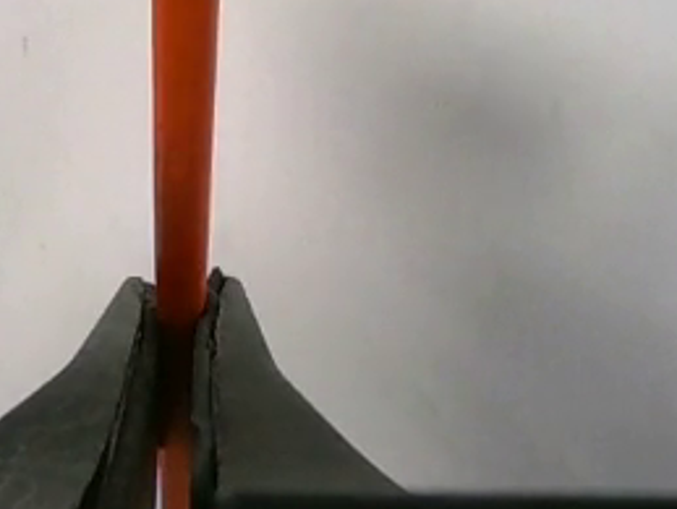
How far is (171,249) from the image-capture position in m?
0.120

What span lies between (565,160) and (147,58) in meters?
0.201

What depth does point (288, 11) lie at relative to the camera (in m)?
0.321

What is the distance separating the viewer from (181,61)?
0.104 m

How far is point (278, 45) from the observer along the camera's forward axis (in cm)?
32.5

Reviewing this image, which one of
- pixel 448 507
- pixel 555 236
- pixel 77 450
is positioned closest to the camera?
pixel 448 507

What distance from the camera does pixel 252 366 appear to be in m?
0.107

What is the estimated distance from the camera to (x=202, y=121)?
4.35 inches

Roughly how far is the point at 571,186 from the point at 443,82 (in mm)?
50

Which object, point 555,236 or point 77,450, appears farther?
point 555,236

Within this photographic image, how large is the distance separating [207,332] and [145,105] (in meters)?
0.283

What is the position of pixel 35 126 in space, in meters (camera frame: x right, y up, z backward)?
(-0.142, 0.060, -0.466)

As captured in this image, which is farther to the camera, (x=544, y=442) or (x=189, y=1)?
(x=544, y=442)

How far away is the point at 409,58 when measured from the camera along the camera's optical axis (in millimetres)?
281

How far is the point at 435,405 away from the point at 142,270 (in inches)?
6.17

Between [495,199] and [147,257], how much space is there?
169 millimetres

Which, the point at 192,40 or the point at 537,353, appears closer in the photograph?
the point at 192,40

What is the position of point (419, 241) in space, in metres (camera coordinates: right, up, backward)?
(0.021, 0.004, -0.275)

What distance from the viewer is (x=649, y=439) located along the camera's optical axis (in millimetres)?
224

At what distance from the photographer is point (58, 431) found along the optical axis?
88mm

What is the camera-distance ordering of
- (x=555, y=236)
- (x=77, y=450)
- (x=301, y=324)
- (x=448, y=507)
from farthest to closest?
(x=301, y=324)
(x=555, y=236)
(x=77, y=450)
(x=448, y=507)

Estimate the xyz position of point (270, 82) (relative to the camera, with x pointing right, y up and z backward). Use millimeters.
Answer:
(-22, 56, -327)
